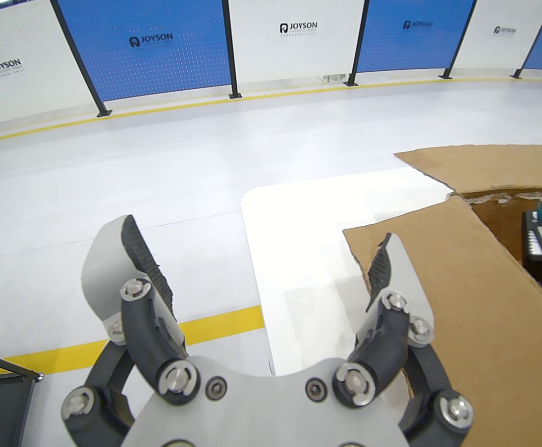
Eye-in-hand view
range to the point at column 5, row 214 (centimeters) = 138.7
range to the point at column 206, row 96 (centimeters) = 259.5
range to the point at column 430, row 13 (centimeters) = 254.2
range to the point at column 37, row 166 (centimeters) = 176.2
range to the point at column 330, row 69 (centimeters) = 270.5
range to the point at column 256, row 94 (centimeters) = 267.3
